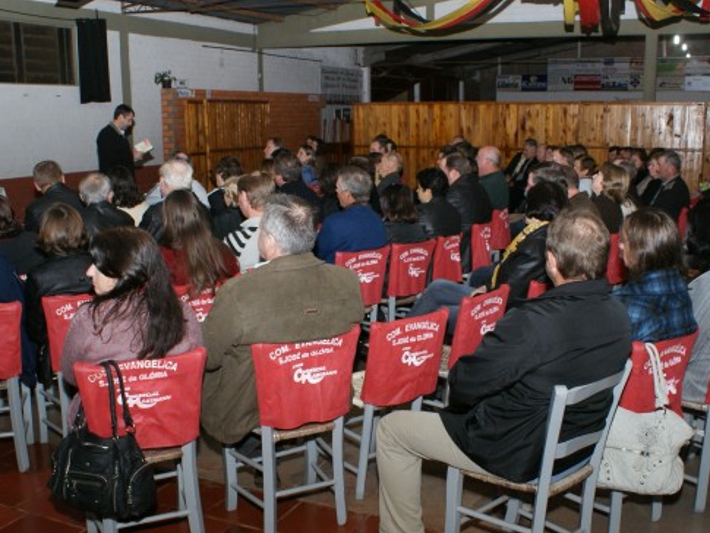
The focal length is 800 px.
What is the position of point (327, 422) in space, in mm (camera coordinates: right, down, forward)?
(-106, 593, 3004)

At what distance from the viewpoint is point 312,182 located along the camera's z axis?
7525 millimetres

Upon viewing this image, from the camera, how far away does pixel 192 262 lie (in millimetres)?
3680

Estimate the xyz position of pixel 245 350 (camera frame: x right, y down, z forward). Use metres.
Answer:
(-0.41, 0.32, 2.96)

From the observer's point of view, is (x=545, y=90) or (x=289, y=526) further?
(x=545, y=90)

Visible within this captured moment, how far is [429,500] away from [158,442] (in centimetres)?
126

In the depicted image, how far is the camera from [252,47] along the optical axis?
45.0 feet

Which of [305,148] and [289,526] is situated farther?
[305,148]

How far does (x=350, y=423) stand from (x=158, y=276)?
1577 mm

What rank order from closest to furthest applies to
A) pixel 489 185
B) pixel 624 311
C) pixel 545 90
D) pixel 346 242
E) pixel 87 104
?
pixel 624 311
pixel 346 242
pixel 489 185
pixel 87 104
pixel 545 90

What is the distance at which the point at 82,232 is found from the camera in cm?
371

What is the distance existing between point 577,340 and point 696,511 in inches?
56.7

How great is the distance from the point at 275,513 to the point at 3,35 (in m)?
7.91

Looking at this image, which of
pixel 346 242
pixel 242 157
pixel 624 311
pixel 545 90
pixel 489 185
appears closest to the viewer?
pixel 624 311

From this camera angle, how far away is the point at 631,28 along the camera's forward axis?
39.8ft

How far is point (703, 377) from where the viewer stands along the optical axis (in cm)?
336

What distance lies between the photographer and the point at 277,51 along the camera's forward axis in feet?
47.0

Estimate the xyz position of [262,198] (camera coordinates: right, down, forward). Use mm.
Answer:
(-499, -366, 4303)

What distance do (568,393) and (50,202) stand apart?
3709 mm

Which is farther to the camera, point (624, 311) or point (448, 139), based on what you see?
point (448, 139)

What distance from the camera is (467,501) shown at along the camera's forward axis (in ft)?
11.0

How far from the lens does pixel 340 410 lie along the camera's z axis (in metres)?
2.97

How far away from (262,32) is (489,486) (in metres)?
11.6
